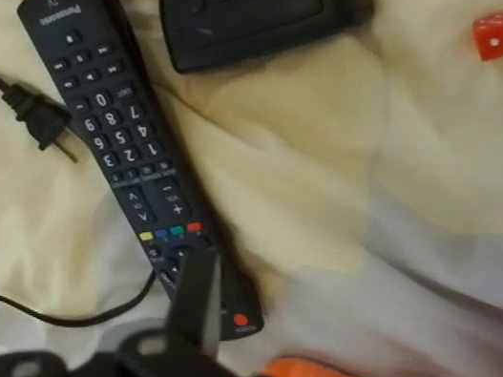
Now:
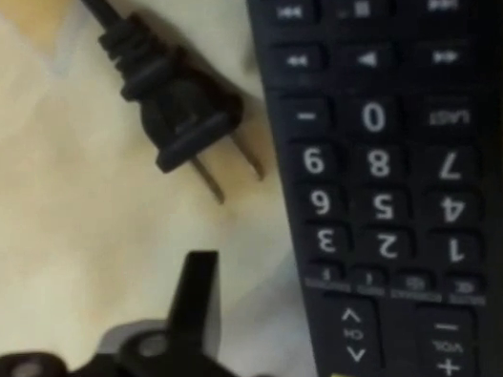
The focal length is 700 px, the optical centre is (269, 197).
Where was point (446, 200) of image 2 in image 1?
[139, 127]
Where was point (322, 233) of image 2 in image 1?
[105, 158]
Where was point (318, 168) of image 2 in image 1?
[92, 128]
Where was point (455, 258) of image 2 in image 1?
[154, 152]
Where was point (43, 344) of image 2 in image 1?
[13, 260]
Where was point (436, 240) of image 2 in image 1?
[145, 147]
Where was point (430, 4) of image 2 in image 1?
[99, 51]
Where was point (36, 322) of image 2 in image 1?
[7, 246]
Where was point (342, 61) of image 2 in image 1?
[83, 80]
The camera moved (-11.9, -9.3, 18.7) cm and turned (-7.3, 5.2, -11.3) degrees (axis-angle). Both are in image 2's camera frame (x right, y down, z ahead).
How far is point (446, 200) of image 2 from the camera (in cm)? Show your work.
Match in image 1: (139, 127)
Lens distortion: small
Without the rotation = (139, 127) rotated by (7.3, -5.2, 11.3) degrees = (95, 1)
Disparity in x = 95 - 446 = -351 px
Pixels from centre = 95 - 269 = -174 px
Depth = (focal length * move right - pixels from centre * move ahead) / disparity = (700 * (-11.9) - (-174) * 18.7) / (-351) = (-8330 - (-3253.8)) / (-351) = -5076.2 / (-351) = 14.5 cm
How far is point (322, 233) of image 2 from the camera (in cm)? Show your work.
Match in image 1: (105, 158)
Lens distortion: small
Without the rotation = (105, 158) rotated by (7.3, -5.2, 11.3) degrees = (53, 26)
Disparity in x = 53 - 322 = -269 px
Pixels from centre = 53 - 269 = -216 px
Depth = (focal length * move right - pixels from centre * move ahead) / disparity = (700 * (-11.9) - (-216) * 18.7) / (-269) = (-8330 - (-4039.2)) / (-269) = -4290.8 / (-269) = 16.0 cm
